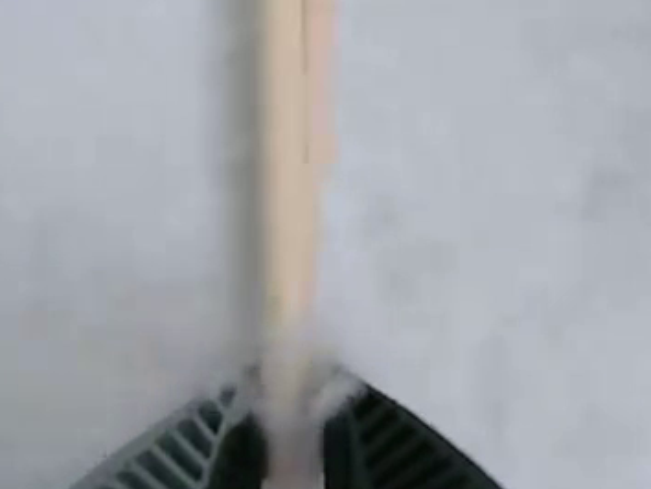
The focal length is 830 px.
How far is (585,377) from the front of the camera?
0.123 m

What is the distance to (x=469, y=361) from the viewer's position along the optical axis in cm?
12.3

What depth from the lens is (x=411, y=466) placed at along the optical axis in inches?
4.11

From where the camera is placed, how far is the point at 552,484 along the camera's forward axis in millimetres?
126

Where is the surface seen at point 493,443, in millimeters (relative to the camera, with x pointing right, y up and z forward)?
(25, -30, 125)

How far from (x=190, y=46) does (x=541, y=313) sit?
0.063 metres

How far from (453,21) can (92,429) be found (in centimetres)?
8.1

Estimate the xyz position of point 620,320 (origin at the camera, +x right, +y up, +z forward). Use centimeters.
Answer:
(4.3, -1.1, 12.1)

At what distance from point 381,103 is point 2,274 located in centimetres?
6.2

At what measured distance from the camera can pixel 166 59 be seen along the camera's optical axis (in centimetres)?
11.7

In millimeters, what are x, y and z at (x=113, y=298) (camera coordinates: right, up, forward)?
(-32, -8, 124)

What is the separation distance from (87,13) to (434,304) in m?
0.065

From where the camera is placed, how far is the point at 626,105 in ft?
0.380

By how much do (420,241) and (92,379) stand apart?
54 mm

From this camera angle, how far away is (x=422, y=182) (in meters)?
0.119

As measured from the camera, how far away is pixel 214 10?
0.380 ft

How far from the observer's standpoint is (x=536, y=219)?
0.119 meters

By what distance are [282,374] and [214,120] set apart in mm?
38
